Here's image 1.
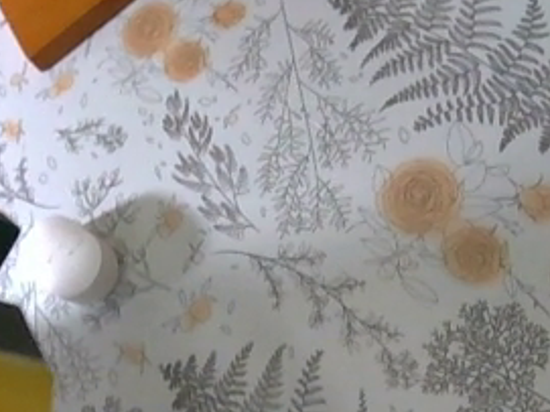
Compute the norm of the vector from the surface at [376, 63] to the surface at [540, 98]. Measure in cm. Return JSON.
{"estimate_cm": 9}
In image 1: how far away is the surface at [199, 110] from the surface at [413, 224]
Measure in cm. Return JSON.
{"estimate_cm": 15}
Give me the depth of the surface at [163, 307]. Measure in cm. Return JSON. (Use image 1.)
{"estimate_cm": 43}
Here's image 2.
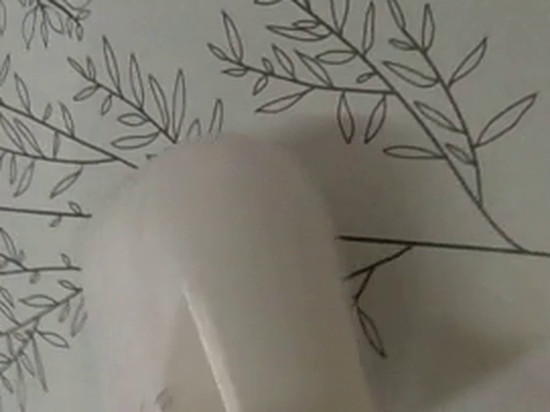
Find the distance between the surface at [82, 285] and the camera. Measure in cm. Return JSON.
{"estimate_cm": 13}
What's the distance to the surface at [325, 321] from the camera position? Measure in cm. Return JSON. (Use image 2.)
{"estimate_cm": 9}
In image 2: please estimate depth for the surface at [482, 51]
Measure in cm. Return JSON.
{"estimate_cm": 10}
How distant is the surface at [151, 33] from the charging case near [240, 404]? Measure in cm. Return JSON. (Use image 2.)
{"estimate_cm": 6}
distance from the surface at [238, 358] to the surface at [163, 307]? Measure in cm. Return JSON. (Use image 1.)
{"estimate_cm": 6}
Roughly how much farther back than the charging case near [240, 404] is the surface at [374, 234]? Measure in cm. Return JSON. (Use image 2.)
{"estimate_cm": 2}
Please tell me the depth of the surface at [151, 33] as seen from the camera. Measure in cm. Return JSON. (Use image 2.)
{"estimate_cm": 12}
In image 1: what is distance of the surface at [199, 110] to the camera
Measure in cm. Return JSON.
{"estimate_cm": 47}
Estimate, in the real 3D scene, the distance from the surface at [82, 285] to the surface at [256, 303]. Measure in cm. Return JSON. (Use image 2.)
{"estimate_cm": 6}
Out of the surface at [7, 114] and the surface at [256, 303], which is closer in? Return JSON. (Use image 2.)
{"estimate": "surface at [256, 303]"}
